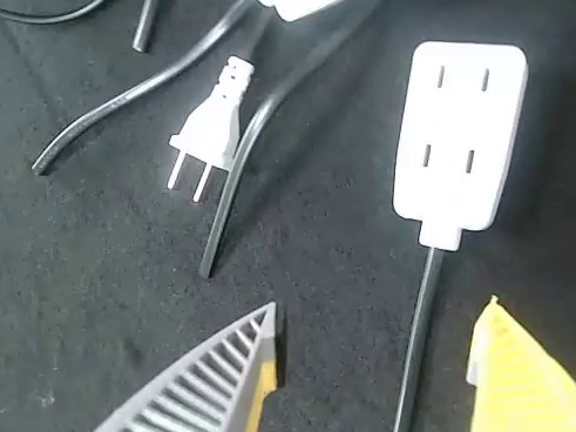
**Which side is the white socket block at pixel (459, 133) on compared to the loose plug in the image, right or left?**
Right.

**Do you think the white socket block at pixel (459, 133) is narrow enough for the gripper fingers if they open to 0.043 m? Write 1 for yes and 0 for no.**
1

